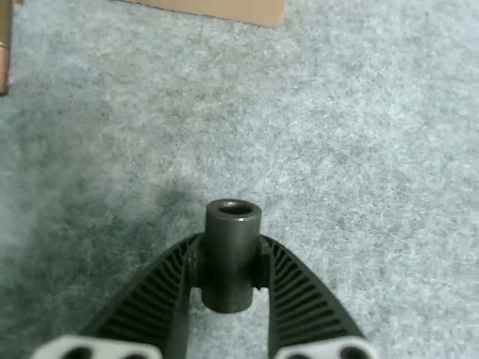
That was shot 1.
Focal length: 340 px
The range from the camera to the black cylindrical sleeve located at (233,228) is 111 mm.
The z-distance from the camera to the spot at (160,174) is 172 mm.
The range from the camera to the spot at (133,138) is 178 mm.
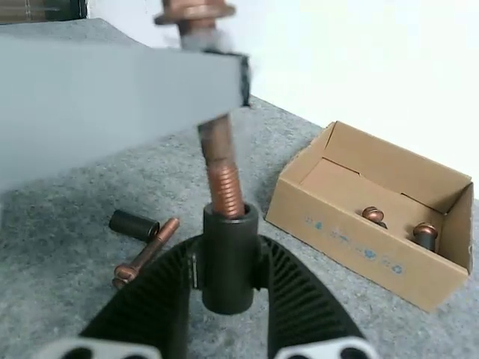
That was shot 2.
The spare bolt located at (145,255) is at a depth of 243 mm.
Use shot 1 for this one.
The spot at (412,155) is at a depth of 196 mm.
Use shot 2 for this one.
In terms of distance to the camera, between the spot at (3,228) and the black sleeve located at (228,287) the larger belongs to the spot at (3,228).
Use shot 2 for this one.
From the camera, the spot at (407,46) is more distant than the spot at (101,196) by 99 mm.
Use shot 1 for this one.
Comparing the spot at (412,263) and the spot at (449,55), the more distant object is the spot at (449,55).
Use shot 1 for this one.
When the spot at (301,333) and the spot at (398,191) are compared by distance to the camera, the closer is the spot at (301,333).
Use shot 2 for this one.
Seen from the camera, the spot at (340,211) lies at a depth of 257 mm.
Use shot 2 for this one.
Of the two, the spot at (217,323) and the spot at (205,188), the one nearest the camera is the spot at (217,323).
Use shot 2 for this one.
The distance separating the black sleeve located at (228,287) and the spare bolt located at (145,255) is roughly 143 mm.
